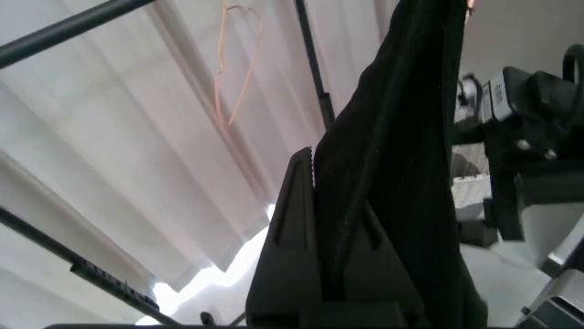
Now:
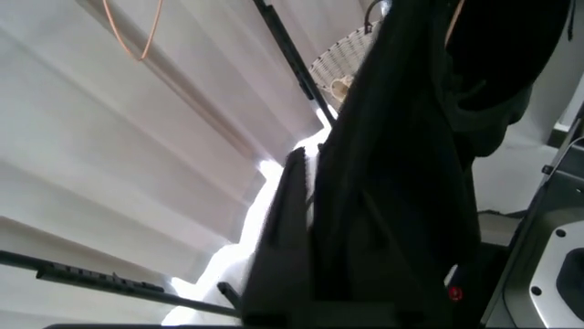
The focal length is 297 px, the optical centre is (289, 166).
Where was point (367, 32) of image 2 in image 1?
hidden
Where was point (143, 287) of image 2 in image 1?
[146, 301]
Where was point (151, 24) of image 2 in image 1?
[221, 74]
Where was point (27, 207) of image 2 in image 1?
[67, 198]
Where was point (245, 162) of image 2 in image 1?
[255, 203]
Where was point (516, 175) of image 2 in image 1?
[506, 290]
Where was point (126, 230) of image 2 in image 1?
[137, 239]
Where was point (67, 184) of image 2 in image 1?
[106, 186]
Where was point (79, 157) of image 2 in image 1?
[125, 166]
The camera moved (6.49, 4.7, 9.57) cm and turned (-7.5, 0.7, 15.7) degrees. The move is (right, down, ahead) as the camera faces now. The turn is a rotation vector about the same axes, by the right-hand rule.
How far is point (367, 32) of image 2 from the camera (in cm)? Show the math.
Same point in image 1: hidden, so can't triangulate
Estimated depth ≈ 95.1 cm
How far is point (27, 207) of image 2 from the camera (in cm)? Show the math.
Same point in image 1: (67, 198)
Lens distortion: small
With the camera's turn undone = (67, 198) rotated by (7.5, -0.7, -15.7) degrees = (77, 218)
Parallax in x = 77 − 27 = 50 px
Pixels from centre = 77 − 289 = -212 px
Depth = (focal length × move right − pixels from centre × move ahead) / parallax = (297 × 6.49 − (-212) × 9.57) / 50 = (1927.53 − (-2028.84)) / 50 = 3956.37 / 50 = 79.1 cm
